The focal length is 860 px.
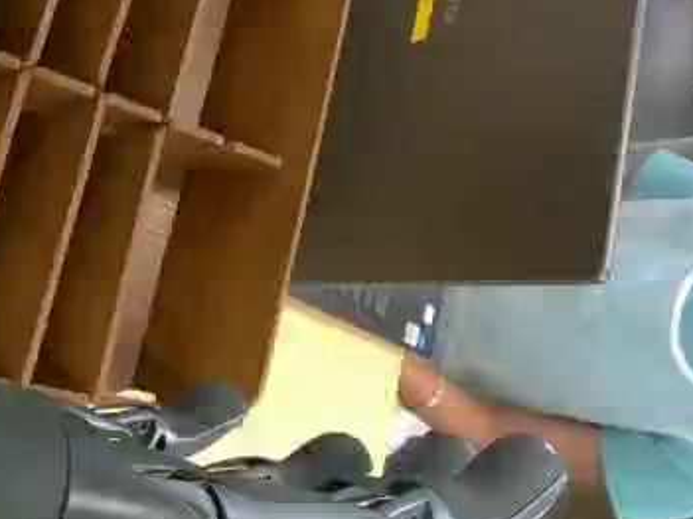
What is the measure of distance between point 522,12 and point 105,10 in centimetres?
21.1

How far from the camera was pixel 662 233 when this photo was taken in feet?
3.070

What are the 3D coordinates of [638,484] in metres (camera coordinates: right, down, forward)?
(0.312, 0.240, 0.924)

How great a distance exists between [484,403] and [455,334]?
91 mm

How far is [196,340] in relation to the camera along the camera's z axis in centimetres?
34.0

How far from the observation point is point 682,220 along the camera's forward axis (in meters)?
0.934

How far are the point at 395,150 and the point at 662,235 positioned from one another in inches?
22.38

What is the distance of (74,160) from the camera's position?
0.950ft

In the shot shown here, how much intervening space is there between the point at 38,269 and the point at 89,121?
0.175 feet

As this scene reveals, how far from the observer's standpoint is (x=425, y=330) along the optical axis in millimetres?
719

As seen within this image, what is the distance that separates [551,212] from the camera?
0.369m

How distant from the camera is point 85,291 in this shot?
0.985ft

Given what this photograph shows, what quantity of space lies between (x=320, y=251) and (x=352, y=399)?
0.628 ft

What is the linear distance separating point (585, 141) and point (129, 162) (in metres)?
0.191

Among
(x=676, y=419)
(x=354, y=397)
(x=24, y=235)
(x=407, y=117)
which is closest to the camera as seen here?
(x=24, y=235)

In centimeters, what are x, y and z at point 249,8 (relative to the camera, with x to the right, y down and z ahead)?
(-4.4, -11.3, 38.1)

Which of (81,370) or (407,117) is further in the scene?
(407,117)

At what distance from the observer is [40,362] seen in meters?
0.301

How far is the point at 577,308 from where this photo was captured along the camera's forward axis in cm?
95.9

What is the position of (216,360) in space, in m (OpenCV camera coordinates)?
(-0.050, 0.038, 0.330)

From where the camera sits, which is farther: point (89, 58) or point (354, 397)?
point (354, 397)

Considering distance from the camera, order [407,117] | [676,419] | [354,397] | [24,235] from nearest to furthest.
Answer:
1. [24,235]
2. [407,117]
3. [354,397]
4. [676,419]
